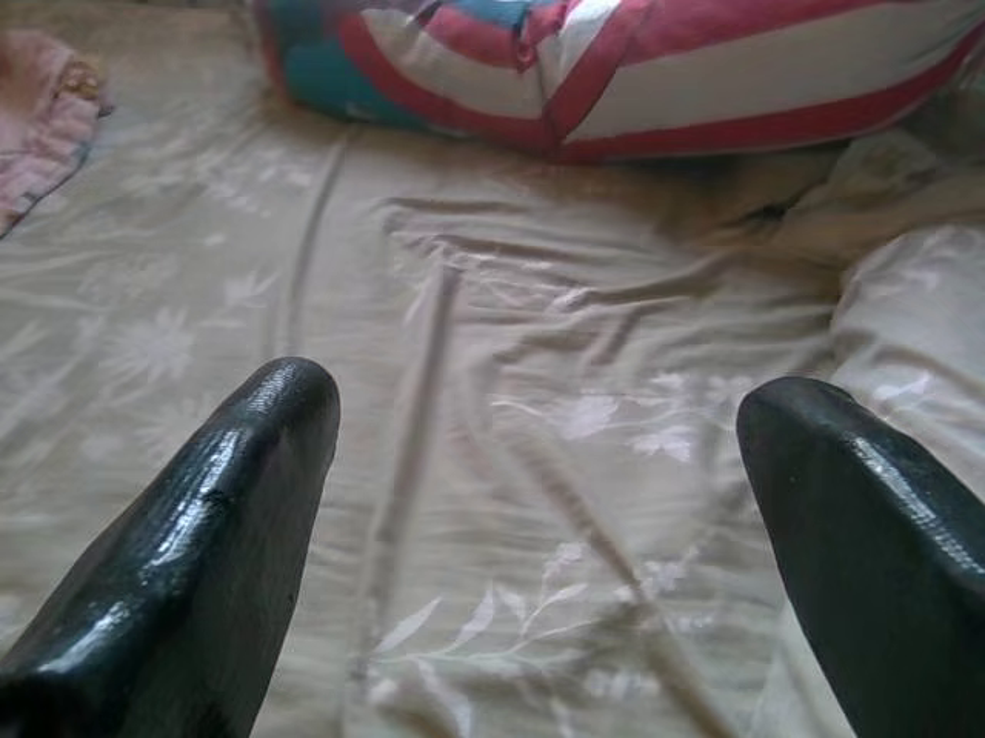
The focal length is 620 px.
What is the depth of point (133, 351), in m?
0.537
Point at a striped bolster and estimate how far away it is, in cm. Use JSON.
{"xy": [677, 69], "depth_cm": 62.8}
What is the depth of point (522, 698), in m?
0.344
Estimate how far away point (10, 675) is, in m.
0.047
